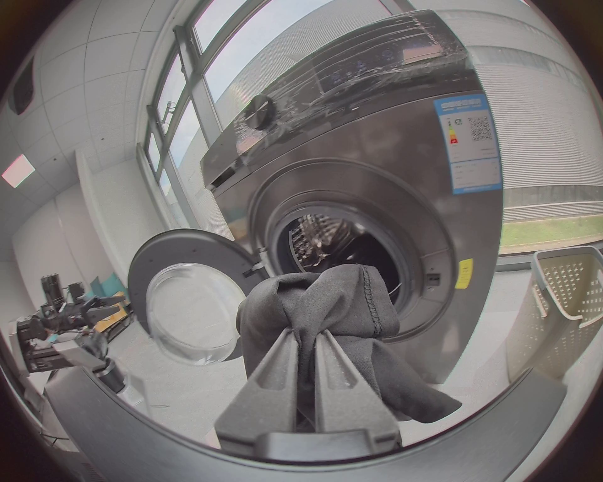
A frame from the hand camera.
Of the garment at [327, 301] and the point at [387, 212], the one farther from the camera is the point at [387, 212].
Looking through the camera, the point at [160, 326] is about 347 mm away.
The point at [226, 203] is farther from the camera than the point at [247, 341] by 311 mm.
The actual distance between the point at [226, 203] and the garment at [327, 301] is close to 406 mm.
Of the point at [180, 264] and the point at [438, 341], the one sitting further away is the point at [180, 264].
